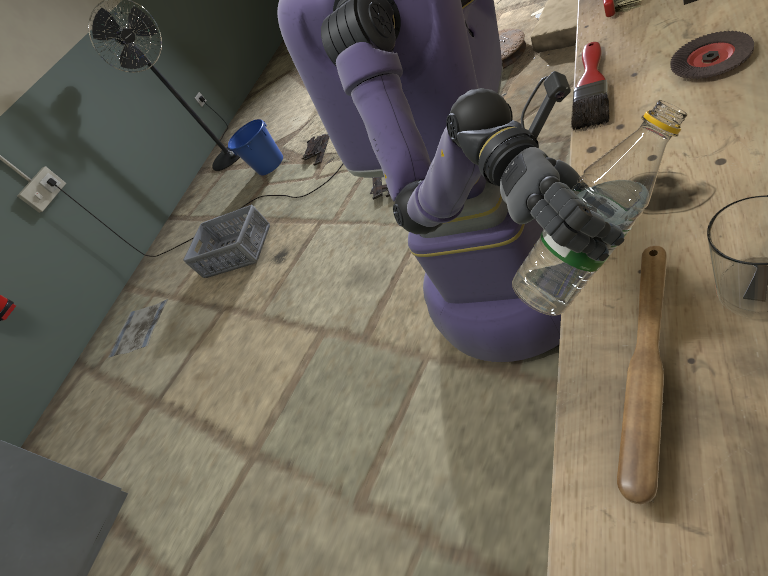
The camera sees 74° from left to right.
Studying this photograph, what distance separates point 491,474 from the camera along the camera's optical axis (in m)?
1.44

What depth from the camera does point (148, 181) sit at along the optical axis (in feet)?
11.72

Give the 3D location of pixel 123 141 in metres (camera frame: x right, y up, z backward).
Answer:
(-1.772, 0.997, -3.438)

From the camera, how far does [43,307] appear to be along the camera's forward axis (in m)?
2.91

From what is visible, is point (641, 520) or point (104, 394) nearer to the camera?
point (641, 520)

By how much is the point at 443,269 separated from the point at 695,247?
0.94 m

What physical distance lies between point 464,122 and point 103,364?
2.91 meters

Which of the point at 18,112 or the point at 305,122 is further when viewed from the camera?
the point at 305,122

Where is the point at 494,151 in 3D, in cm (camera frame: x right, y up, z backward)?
(11.4, 14.1, -52.3)

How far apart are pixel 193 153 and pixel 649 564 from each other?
4.11 metres

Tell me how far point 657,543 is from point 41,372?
10.781 ft

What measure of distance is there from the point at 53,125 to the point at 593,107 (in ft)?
10.95

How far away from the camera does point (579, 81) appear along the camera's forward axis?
818mm

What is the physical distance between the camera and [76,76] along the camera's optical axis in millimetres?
3207

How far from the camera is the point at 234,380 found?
222.7cm

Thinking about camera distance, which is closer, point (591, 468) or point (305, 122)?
point (591, 468)

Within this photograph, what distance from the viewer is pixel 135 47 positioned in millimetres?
3204

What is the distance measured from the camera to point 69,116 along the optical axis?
3145 mm

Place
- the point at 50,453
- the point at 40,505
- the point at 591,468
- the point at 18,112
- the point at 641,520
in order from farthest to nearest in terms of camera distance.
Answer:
the point at 18,112 > the point at 50,453 > the point at 40,505 > the point at 591,468 > the point at 641,520

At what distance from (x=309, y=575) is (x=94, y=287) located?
2457 mm

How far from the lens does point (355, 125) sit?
1.08 m

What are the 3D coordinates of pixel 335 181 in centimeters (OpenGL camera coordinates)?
(-27.3, 60.0, -284.8)

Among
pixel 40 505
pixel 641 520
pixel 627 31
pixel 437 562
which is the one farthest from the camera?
pixel 40 505
